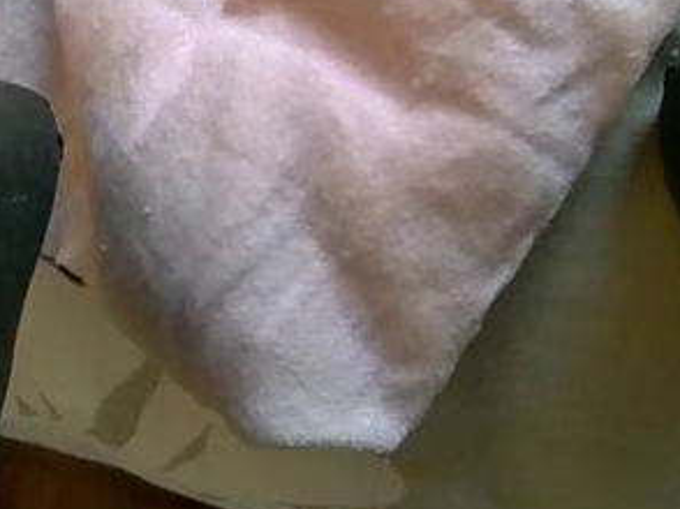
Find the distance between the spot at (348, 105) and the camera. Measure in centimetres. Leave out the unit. 8.9
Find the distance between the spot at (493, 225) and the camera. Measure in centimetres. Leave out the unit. 8.8
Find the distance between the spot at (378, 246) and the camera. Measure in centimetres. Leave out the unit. 8.9
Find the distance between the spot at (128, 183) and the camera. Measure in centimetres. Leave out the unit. 9.6
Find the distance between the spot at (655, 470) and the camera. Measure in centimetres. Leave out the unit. 11.4
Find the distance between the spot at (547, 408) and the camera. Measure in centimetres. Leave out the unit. 11.3
